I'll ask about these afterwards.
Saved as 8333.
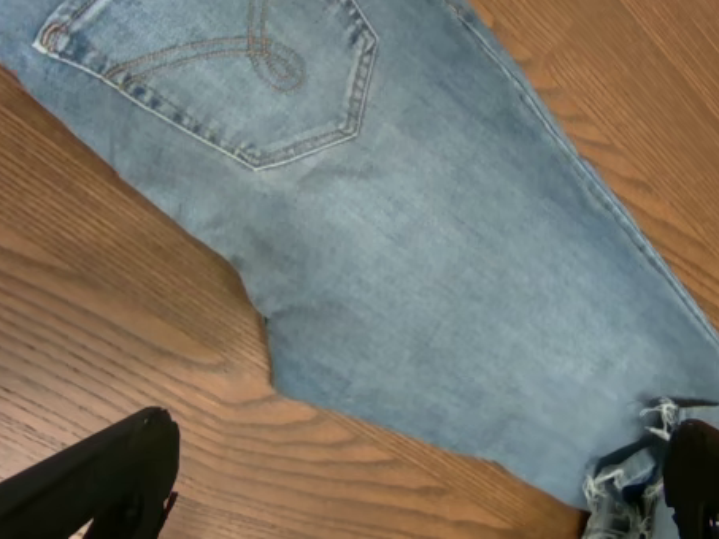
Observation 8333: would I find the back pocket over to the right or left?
Left
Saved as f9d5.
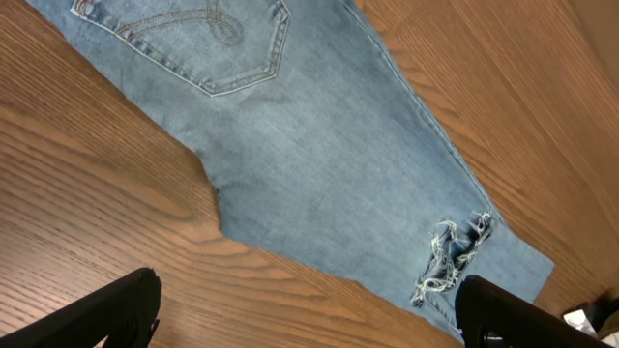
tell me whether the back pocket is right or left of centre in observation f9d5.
Left
